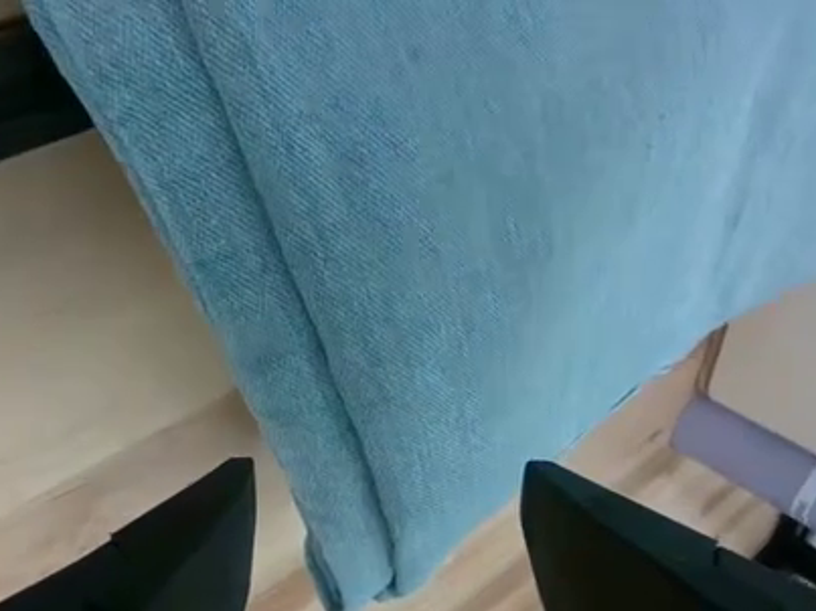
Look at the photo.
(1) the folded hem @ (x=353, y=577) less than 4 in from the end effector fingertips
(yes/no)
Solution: Yes.
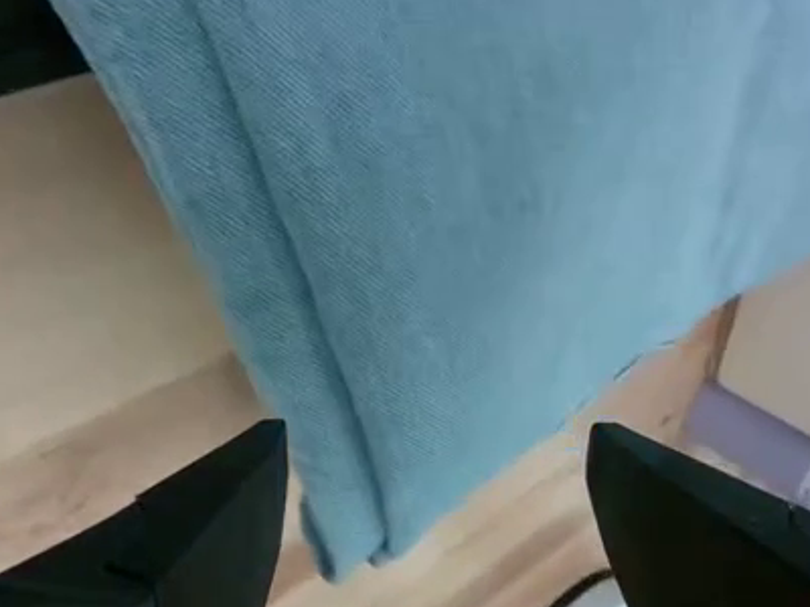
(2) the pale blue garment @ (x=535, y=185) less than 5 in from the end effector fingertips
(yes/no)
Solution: Yes.
